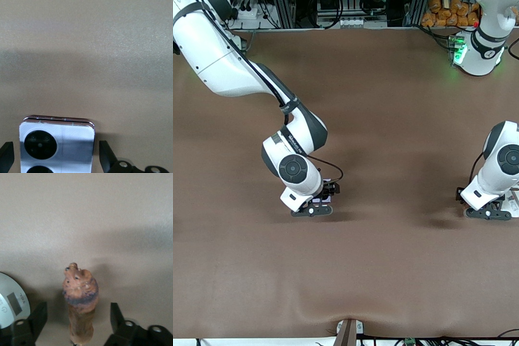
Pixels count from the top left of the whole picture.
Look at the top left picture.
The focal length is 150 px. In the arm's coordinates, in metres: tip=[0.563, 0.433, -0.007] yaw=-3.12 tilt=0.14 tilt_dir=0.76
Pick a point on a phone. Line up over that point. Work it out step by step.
Phone: pixel (57, 148)
Where the gripper would land: (56, 143)
Gap right in the picture ≈ 0.004 m
Gap up in the picture ≈ 0.007 m, ignoring height (the point only appears below the landing spot because of the viewpoint)
Picture right, in the arm's axes = (cos(yaw), sin(yaw)) = (cos(-3.12), sin(-3.12)) = (-1.000, -0.022)
Picture up, in the arm's axes = (-sin(yaw), cos(yaw)) = (0.022, -1.000)
Move = gap right × picture right + gap up × picture up = 0.004 × (-1.000, -0.022) + 0.007 × (0.022, -1.000) = (-0.004, -0.007) m
New position = tip + move = (0.563, 0.433) + (-0.004, -0.007) = (0.559, 0.426) m
Length of the move = √((-0.004)² + (-0.007)²) = 0.008 m
Lined up before moving (within 0.02 m)? 0.008 < 0.02, so yes
